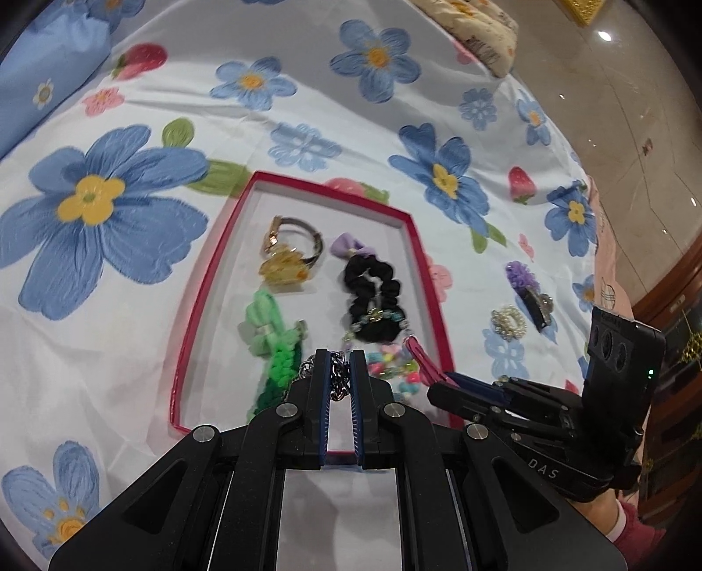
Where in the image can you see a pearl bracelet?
(508, 323)

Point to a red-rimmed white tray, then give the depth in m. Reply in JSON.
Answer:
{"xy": [206, 280], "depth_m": 0.187}

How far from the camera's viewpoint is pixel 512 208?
606 millimetres

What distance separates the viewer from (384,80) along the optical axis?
39.0cm

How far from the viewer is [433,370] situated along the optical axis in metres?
0.175

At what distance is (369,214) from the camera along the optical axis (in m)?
0.348

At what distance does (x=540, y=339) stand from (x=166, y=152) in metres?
0.639

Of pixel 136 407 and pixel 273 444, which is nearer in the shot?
pixel 273 444

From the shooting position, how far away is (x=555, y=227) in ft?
1.979

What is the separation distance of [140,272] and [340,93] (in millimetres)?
440

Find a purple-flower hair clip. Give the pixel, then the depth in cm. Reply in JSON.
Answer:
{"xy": [528, 290], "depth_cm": 41.9}

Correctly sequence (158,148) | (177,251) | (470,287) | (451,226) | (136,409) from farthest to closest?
1. (451,226)
2. (470,287)
3. (158,148)
4. (177,251)
5. (136,409)

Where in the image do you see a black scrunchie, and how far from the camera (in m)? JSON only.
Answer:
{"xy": [372, 290], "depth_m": 0.253}

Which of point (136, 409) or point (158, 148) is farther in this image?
point (158, 148)

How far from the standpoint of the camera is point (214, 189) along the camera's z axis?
0.265 m

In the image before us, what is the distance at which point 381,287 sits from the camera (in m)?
0.259

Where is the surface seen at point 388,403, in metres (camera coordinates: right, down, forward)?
(0.016, 0.037, 0.082)

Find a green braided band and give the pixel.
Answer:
(273, 348)

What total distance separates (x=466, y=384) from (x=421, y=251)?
17.7cm

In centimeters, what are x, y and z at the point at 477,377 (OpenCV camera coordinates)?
(15.8, 10.0, 26.8)

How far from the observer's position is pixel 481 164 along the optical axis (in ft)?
1.808

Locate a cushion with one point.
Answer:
[474,25]

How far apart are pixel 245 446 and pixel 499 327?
37.7 cm
